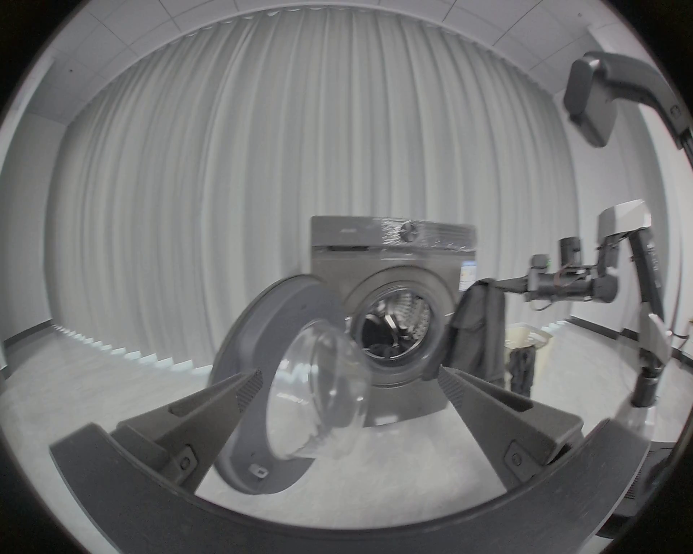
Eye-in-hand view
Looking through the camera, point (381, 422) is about 670 mm away.
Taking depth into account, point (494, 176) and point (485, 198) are 204 mm apart.
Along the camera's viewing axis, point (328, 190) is 931 mm out.
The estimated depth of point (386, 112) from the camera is 886 mm.
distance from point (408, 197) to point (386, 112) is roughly 555 mm
